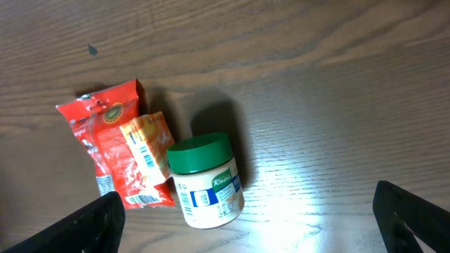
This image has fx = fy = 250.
Robot, is the jar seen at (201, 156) under 8 cm from your finger tips?
A: No
B: Yes
-> A
Give the lateral move that would center the gripper on the red packet seen at (104, 109).
A: 17.4 cm to the left
B: 17.4 cm to the right
-> A
Depth estimate for the red packet seen at (104, 109), please.
A: 30.8 cm
B: 46.0 cm
C: 20.6 cm
-> A
